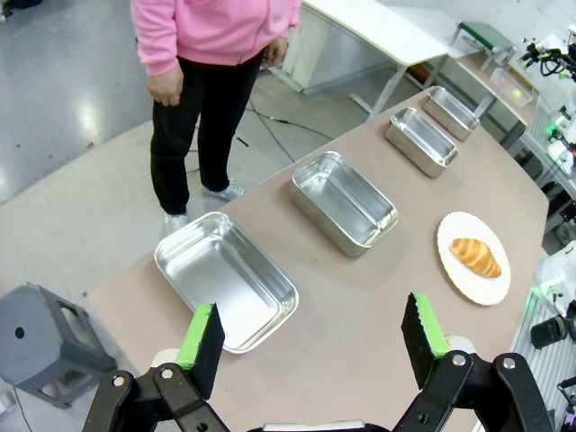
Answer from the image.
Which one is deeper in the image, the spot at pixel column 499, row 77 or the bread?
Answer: spot at pixel column 499, row 77
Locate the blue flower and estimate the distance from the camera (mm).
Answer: no blue flower in this image
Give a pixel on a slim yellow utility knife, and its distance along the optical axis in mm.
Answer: not in frame
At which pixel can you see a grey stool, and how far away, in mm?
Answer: column 45, row 346, 658 mm
